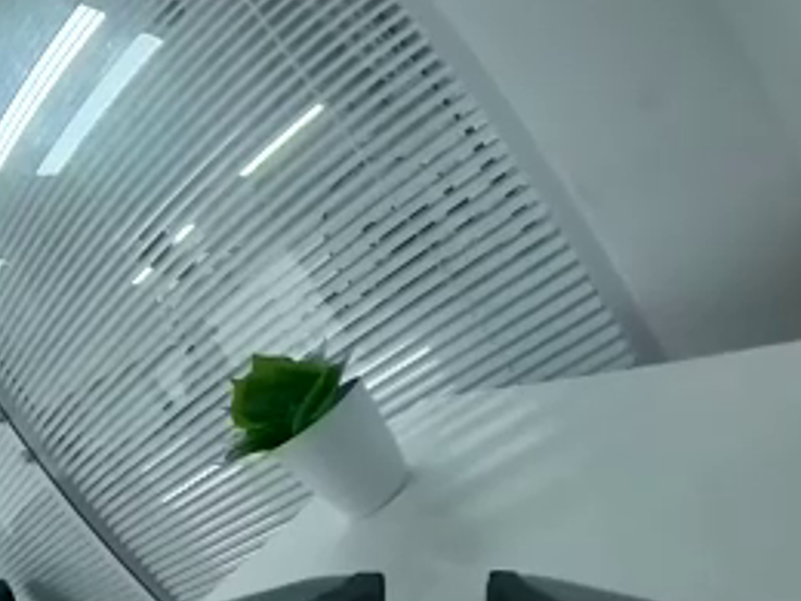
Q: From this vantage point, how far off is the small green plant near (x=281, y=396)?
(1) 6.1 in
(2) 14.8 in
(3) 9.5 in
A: 2
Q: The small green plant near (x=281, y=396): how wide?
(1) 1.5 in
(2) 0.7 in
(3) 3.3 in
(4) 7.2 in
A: 3
